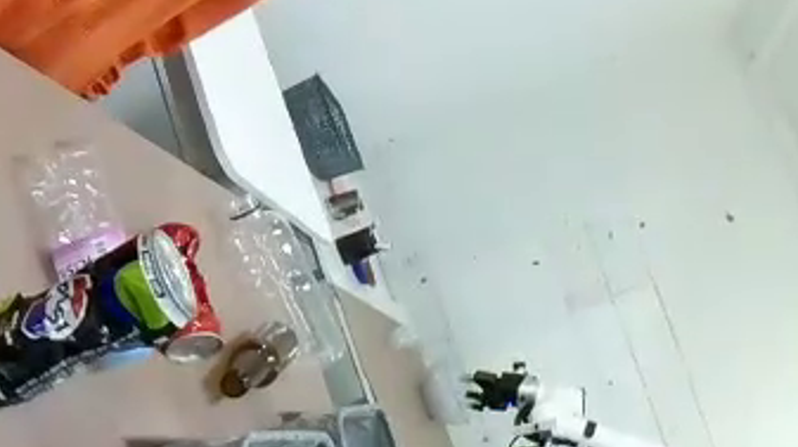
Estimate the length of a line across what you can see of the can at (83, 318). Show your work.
Real size ≈ 4.8 cm
Edges: (64, 279), (103, 357)
Apparent size = √((103 − 64)² + (357 − 279)²) = 87 px
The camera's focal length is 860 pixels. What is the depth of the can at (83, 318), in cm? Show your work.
Distance from the camera = focal length × real size ÷ apparent size = 860 × 4.8 ÷ 87 = 47.4 cm
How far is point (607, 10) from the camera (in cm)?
293.7
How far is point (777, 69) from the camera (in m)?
2.973
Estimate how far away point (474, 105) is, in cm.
348.7
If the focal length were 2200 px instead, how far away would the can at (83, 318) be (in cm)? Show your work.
Distance from the camera = focal length × real size ÷ apparent size = 2200 × 4.8 ÷ 87 = 121.4 cm
